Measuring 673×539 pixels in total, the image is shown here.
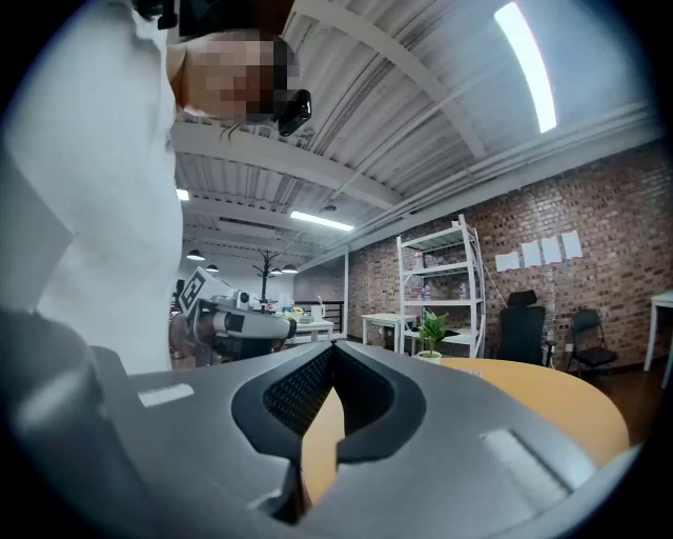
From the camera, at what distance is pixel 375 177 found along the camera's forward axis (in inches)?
95.57

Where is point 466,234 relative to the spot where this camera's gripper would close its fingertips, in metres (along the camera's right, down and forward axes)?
(1.498, -0.391, 1.385)

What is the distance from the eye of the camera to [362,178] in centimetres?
234.4

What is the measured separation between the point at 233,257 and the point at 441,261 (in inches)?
239.70

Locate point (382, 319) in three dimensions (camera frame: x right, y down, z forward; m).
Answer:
(0.794, 0.950, 2.557)

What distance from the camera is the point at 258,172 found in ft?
7.374

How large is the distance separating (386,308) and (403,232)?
5.398ft

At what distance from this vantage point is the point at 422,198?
90.30 inches

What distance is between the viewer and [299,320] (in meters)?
1.976

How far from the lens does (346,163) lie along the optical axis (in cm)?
219.2

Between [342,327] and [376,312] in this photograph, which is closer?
[376,312]

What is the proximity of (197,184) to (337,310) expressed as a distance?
448.5 centimetres

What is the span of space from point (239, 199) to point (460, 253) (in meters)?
4.239

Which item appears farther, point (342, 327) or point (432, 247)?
point (342, 327)

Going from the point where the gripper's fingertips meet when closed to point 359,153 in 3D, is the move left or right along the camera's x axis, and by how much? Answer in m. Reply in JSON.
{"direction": "right", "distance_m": 0.340}

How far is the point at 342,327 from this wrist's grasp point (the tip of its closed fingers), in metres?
4.591

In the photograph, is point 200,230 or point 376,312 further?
point 200,230

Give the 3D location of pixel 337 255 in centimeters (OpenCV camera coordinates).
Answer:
(4.3, -27.5, 506.3)

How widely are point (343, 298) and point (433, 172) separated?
3.752 metres

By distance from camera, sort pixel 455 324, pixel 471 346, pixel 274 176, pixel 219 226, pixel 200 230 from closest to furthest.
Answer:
1. pixel 471 346
2. pixel 455 324
3. pixel 274 176
4. pixel 219 226
5. pixel 200 230

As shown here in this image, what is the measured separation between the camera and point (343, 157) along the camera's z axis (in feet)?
6.773

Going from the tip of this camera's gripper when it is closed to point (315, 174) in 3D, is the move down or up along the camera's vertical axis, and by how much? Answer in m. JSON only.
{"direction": "up", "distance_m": 1.260}

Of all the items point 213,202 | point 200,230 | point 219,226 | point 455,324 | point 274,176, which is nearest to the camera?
point 455,324

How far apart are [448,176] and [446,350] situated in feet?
9.222

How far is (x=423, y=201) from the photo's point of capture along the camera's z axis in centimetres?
230.0

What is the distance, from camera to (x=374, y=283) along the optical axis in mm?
3608

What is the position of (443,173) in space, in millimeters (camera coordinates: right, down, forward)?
(1776, -1497, 2109)
